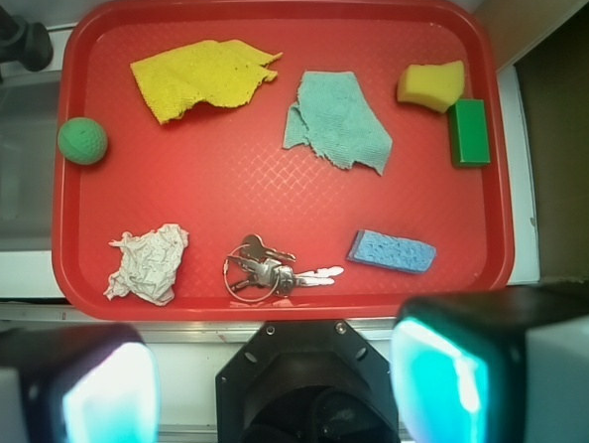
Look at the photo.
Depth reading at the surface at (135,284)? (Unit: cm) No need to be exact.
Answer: 28 centimetres.
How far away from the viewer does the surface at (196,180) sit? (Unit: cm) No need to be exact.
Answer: 31 centimetres.
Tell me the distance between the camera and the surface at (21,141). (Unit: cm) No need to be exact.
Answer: 32 centimetres.
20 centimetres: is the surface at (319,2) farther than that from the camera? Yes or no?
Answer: Yes.
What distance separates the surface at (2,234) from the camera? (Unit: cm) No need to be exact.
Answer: 31 centimetres.
